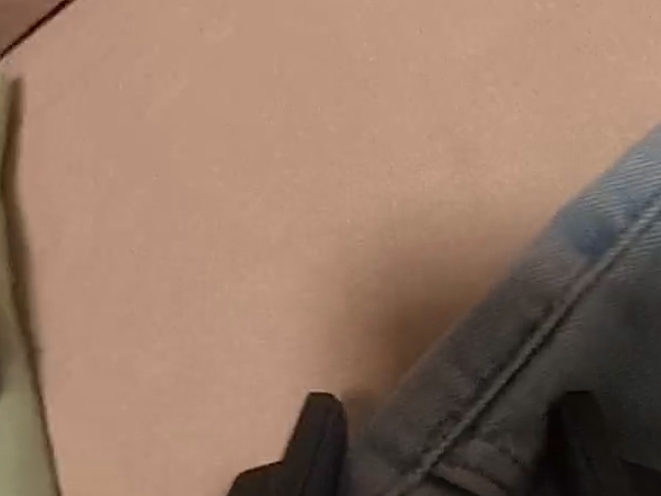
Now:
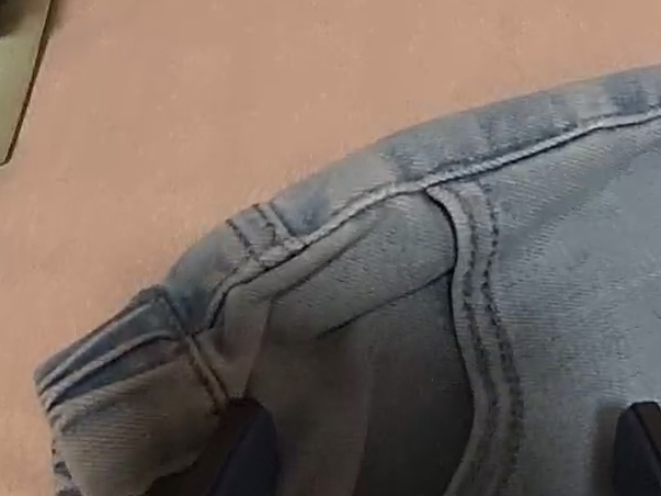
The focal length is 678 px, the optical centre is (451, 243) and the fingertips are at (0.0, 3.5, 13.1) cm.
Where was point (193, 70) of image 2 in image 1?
[159, 369]
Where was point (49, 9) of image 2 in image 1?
[26, 346]
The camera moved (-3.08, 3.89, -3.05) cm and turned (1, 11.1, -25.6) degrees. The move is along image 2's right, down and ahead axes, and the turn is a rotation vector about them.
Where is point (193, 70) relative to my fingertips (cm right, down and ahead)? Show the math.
Match in image 1: (159, 369)
Lens distortion: large, but it has little effect on this depth
Without the rotation = (159, 369) rotated by (-1, -11.1, 25.6) degrees = (-43, 210)
Disparity in x = -43 - 193 = -236 px
Pixels from centre = -43 - 451 = -494 px
Depth = (focal length * move right - pixels from centre * move ahead) / disparity = (678 * (-3.08) - (-494) * (-3.05)) / (-236) = (-2088.24 - 1506.7) / (-236) = -3594.94 / (-236) = 15.2 cm
Right of the camera ≈ -6.3 cm
Down from the camera ≈ -4.2 cm
Offset = (right, down, depth) - fingertips = (-6.3, -4.2, 15.2) - (0.0, 3.5, 13.1) = (-6.3, -7.7, 2.1) cm
Is that point where the fingertips would close? no
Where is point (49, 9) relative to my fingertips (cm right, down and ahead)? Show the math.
Match in image 1: (26, 346)
Lens distortion: large, but it has little effect on this depth
Without the rotation = (26, 346) rotated by (-1, -11.1, 25.6) degrees = (-188, 118)
Disparity in x = -188 - 49 = -237 px
Pixels from centre = -188 - 451 = -639 px
Depth = (focal length * move right - pixels from centre * move ahead) / disparity = (678 * (-3.08) - (-639) * (-3.05)) / (-237) = (-2088.24 - 1948.95) / (-237) = -4037.19 / (-237) = 17.0 cm
Right of the camera ≈ -12.1 cm
Down from the camera ≈ -7.1 cm
Offset = (right, down, depth) - fingertips = (-12.1, -7.1, 17.0) - (0.0, 3.5, 13.1) = (-12.1, -10.6, 3.9) cm
Is that point where the fingertips would close? no
